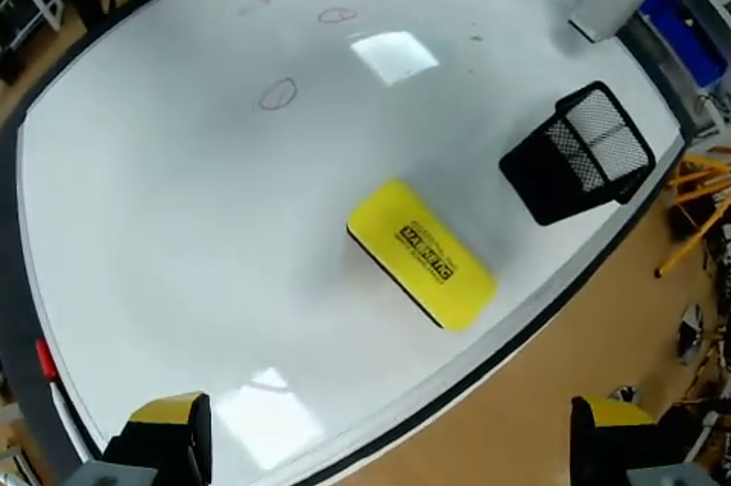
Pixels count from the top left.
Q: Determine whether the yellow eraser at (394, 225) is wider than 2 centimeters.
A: Yes
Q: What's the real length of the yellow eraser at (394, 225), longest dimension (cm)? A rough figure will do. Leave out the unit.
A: 11
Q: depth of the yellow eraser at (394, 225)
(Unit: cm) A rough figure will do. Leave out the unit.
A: 21
